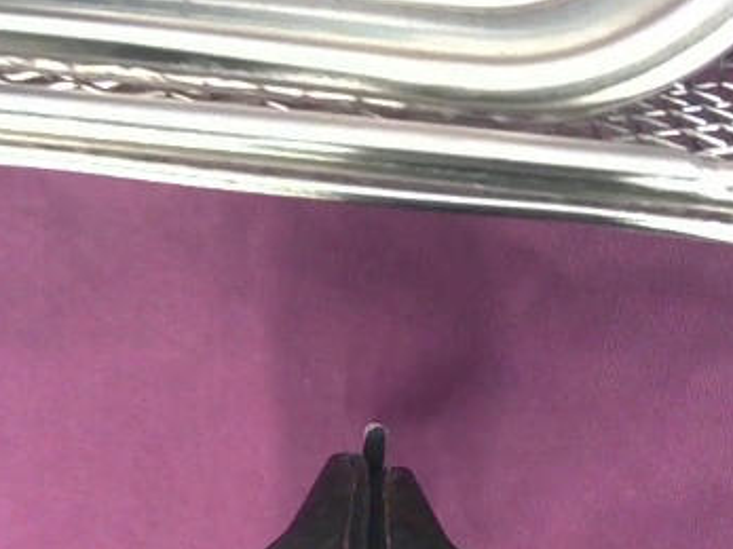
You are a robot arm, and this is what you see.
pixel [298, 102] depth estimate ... 114 millimeters
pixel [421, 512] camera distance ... 116 millimeters
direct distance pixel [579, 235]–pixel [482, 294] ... 18 millimeters
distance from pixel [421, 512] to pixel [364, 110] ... 51 millimeters
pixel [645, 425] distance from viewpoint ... 150 millimeters
